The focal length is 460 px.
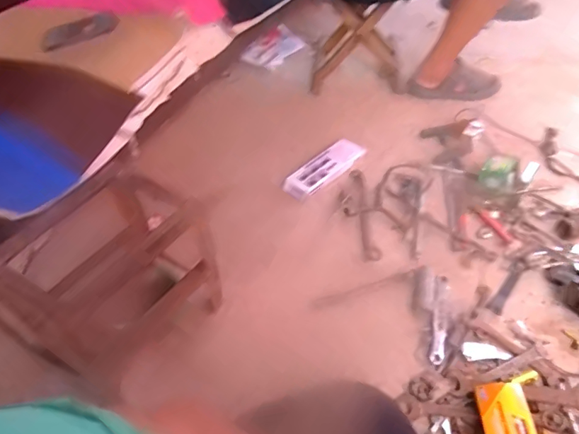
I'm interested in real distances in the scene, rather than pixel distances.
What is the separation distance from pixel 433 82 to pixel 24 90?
106.0cm

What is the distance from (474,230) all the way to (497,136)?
13.63 inches

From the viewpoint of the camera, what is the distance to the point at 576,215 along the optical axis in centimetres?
105.2

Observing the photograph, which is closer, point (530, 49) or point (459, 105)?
point (459, 105)

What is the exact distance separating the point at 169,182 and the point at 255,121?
0.311 meters

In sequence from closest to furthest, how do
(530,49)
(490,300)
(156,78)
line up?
(490,300) < (156,78) < (530,49)

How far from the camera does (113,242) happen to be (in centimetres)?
90.2

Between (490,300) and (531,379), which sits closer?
(531,379)

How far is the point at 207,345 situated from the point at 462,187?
0.689 metres

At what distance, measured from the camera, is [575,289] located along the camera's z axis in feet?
2.844

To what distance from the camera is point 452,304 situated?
945 millimetres

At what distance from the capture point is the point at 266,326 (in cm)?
94.6

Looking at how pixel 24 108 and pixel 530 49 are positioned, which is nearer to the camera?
pixel 24 108

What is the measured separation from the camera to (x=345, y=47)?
55.22 inches

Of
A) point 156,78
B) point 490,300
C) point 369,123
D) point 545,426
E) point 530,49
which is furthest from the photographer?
point 530,49

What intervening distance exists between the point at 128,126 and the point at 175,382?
0.521 meters

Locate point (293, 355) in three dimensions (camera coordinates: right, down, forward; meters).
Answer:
(0.008, 0.275, 0.916)

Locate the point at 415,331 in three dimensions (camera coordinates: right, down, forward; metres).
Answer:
(0.238, 0.217, 0.879)

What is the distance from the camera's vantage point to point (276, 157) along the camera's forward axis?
3.915ft

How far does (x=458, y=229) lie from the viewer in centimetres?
102.9

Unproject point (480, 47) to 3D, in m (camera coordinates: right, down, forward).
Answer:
(0.669, -0.593, 1.621)

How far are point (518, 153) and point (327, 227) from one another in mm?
535

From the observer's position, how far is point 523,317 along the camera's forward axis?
912mm
